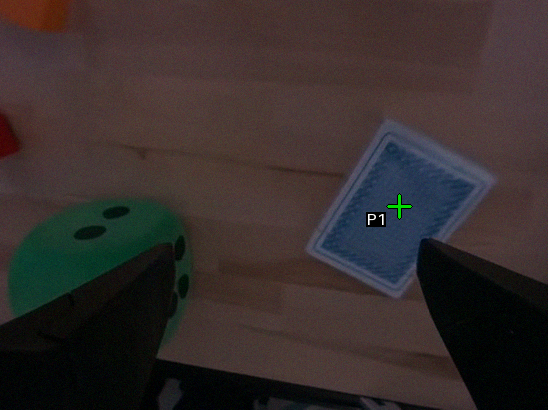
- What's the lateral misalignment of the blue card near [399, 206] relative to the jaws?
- Estimate: 2.4 in right.
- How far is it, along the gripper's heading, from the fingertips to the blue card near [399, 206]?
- The blue card near [399, 206] is 3.9 in ahead.
